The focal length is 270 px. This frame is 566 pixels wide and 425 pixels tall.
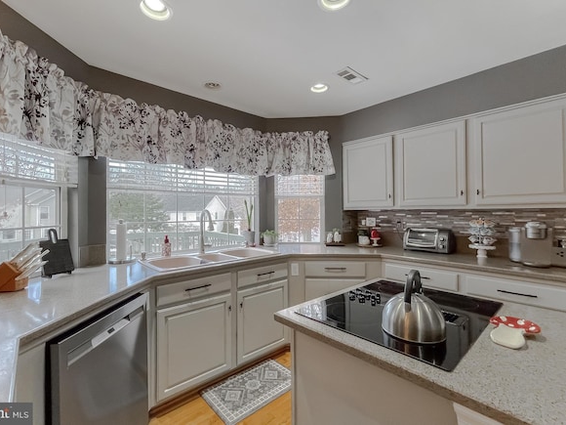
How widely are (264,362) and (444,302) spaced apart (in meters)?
1.65

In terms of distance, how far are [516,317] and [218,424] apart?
1.71 meters

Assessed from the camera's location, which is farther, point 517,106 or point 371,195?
point 371,195

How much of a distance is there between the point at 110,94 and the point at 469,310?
266 centimetres

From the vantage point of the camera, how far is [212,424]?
1664 millimetres

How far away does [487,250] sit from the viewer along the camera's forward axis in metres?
2.31

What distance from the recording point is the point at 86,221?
201 cm

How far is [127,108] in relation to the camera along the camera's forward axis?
6.92 ft

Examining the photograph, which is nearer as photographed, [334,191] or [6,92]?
[6,92]

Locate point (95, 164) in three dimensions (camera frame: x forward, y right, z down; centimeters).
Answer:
(206, -147, -37)

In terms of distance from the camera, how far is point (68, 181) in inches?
75.0

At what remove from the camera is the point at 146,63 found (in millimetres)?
1979

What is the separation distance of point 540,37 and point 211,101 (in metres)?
2.58

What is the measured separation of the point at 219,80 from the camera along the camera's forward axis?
228cm

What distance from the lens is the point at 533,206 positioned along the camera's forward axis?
6.60 feet

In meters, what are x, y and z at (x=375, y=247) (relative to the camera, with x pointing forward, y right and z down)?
(2.84, 0.96, 0.37)

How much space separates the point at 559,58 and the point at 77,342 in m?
3.34

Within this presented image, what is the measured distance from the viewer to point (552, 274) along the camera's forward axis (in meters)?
1.71

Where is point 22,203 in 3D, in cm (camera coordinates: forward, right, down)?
(165, -164, -6)

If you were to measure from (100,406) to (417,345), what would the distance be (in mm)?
1394

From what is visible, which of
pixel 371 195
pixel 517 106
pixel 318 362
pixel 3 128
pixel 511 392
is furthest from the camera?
pixel 371 195

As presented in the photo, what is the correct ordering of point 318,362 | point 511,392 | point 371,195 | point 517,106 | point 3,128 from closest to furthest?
point 511,392 < point 318,362 < point 3,128 < point 517,106 < point 371,195

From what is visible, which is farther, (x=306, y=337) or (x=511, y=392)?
(x=306, y=337)
